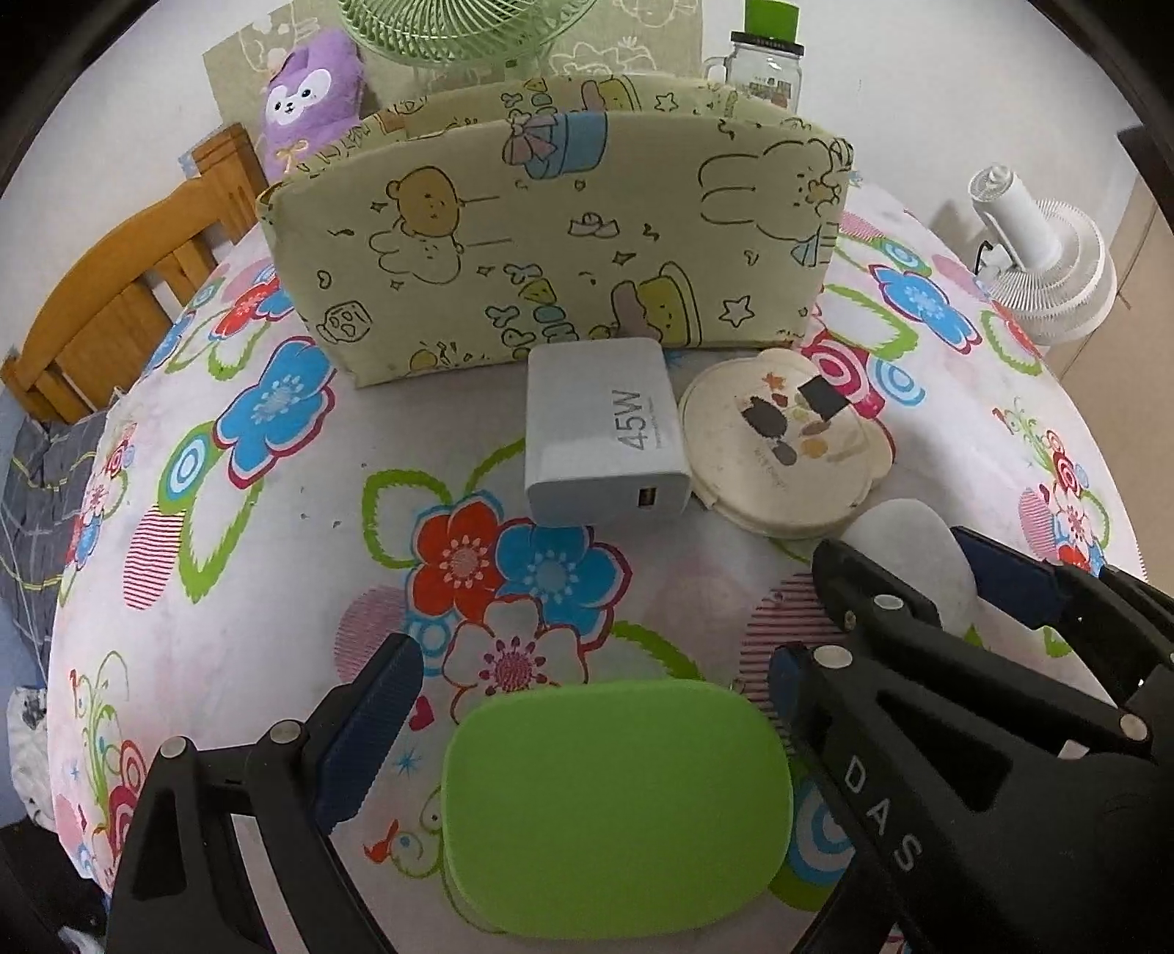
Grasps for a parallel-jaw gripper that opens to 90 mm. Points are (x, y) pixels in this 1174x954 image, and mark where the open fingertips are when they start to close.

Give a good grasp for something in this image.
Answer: [[504, 467], [696, 428]]

